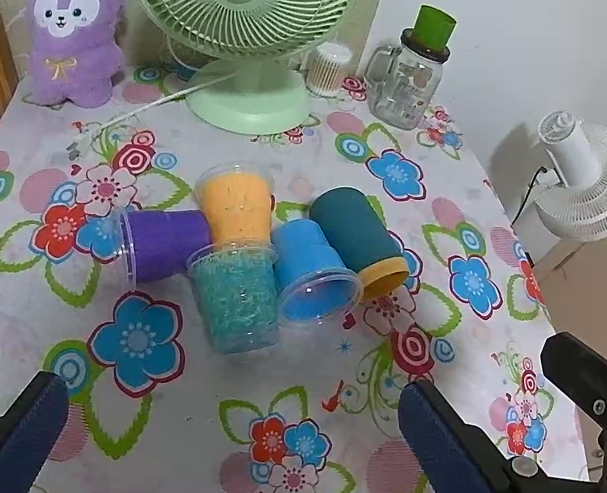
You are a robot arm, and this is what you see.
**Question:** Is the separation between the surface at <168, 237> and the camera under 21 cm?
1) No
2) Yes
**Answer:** 1) No

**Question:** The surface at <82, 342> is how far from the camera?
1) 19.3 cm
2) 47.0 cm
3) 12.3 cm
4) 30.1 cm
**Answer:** 4) 30.1 cm

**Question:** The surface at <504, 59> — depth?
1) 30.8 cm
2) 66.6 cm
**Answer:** 2) 66.6 cm

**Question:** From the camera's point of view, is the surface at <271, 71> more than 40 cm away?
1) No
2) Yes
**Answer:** 2) Yes

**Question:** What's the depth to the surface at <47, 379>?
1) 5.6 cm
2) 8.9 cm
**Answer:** 2) 8.9 cm

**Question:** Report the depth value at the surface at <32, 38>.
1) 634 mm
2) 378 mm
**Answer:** 2) 378 mm

